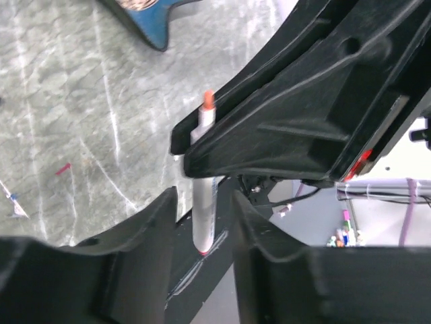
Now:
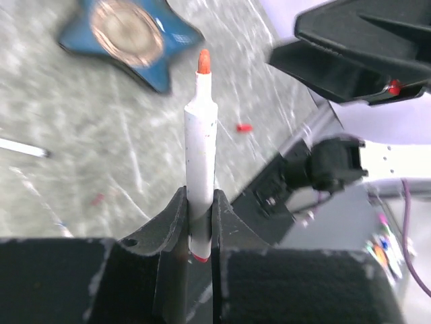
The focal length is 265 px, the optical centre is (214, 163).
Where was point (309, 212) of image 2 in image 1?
[288, 204]
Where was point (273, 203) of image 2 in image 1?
[257, 191]
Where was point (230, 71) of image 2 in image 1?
[229, 40]
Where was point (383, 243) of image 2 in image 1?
[344, 237]
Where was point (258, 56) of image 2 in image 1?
[259, 28]
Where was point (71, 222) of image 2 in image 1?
[24, 195]
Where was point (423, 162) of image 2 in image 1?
[413, 167]
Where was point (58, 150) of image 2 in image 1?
[14, 99]
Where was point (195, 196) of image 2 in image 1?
moved
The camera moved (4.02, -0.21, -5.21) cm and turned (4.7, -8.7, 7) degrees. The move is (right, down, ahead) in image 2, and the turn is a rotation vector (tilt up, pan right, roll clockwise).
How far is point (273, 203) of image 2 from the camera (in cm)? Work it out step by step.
Match in image 1: (257, 191)
Lens distortion: small
With the camera's turn undone = (257, 191) rotated by (-4.7, 8.7, -7) degrees = (305, 206)
Disparity in x = 305 − 273 = 32 px
Pixels from centre = 305 − 214 = 91 px
Depth = (focal length × move right − pixels from centre × move ahead) / disparity = (265 × 4.02 − 91 × (-5.21)) / 32 = (1065.3 − (-474.11)) / 32 = 1539.41 / 32 = 48.1 cm
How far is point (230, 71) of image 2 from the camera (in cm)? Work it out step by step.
Match in image 1: (229, 40)
Lens distortion: small
With the camera's turn undone = (229, 40) rotated by (-4.7, 8.7, -7) degrees = (255, 60)
Disparity in x = 255 − 230 = 25 px
Pixels from centre = 255 − 214 = 41 px
Depth = (focal length × move right − pixels from centre × move ahead) / disparity = (265 × 4.02 − 41 × (-5.21)) / 25 = (1065.3 − (-213.61)) / 25 = 1278.91 / 25 = 51.2 cm
